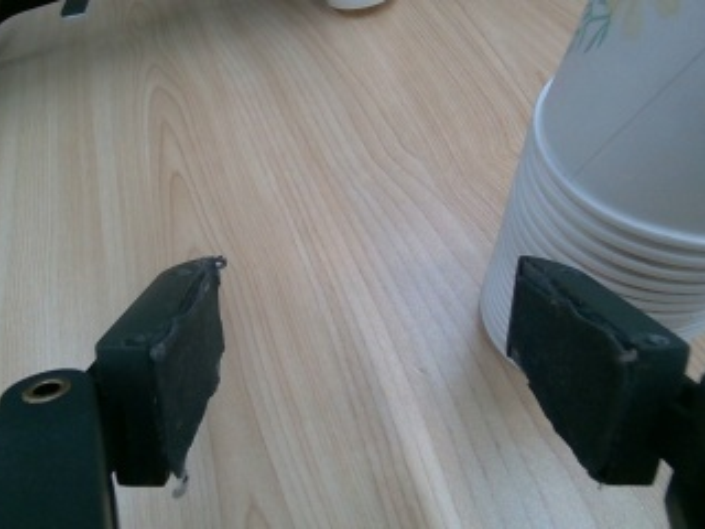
The estimated depth of point <487, 355> from the camera is 20.2 cm.
The estimated depth of point <465, 397> from the camera is 19.3 cm.
The estimated depth of point <635, 245> from the camera is 11.6 cm.
The estimated depth of point <481, 254> from the camera is 22.8 cm.
The estimated depth of point <269, 263> from the camera is 23.6 cm.
The estimated depth of point <388, 380> from the camera is 19.9 cm.
Point <62, 56> has a depth from the camera of 35.4 cm.
A string stretched from point <465, 397> to point <62, 56> would measure 37.8 cm.
